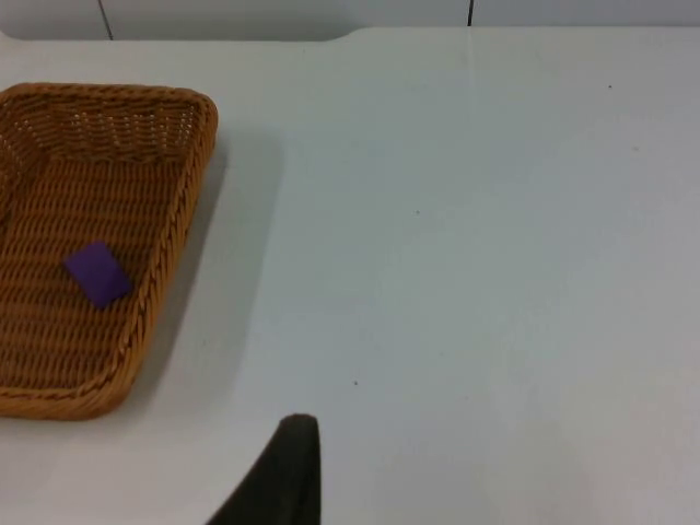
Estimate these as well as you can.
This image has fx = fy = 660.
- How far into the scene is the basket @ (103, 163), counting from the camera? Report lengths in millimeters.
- 591 millimeters.
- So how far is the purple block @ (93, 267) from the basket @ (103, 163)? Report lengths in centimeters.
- 15.4 centimeters.
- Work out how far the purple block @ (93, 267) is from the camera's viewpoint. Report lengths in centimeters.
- 47.5 centimeters.
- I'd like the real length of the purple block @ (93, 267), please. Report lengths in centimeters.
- 4.2 centimeters.
